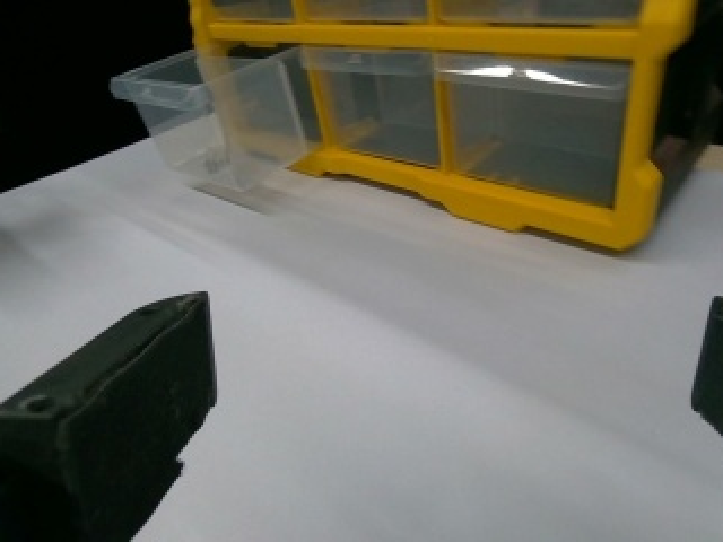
the spot at pixel (516,409) vs the spot at pixel (66,267) nearer camera = spot at pixel (516,409)
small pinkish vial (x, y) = not in view
drawer position in the image = (220,116)
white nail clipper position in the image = can't see any white nail clipper
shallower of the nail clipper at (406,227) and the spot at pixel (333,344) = not in the image
